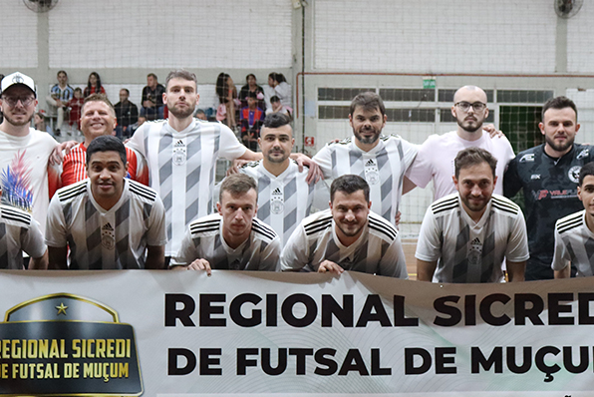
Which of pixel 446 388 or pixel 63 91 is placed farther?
pixel 63 91

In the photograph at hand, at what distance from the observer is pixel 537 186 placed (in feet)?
15.2

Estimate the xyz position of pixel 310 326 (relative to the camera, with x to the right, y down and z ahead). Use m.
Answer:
(0.06, 0.59, 3.52)

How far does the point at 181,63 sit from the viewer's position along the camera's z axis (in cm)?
1783

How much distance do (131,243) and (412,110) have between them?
14617mm

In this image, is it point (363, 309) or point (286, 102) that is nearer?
point (363, 309)

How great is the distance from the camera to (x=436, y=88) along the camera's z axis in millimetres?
17861

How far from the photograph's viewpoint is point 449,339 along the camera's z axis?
352 cm

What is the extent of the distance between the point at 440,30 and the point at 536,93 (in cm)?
274

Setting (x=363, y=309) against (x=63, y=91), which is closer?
(x=363, y=309)

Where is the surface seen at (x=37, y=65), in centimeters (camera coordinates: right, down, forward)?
(-591, -303, 1775)

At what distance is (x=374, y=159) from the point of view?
16.8 ft

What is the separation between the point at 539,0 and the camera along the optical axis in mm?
18050

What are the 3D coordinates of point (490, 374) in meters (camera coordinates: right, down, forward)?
(0.90, 0.81, 3.51)

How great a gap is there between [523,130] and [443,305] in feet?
50.2

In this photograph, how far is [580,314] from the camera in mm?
3543

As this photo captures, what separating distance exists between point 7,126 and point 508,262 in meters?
3.03

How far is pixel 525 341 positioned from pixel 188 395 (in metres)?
1.57

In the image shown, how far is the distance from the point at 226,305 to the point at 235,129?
13.6 meters

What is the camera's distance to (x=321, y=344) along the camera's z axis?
3515 mm

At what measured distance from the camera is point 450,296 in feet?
11.6
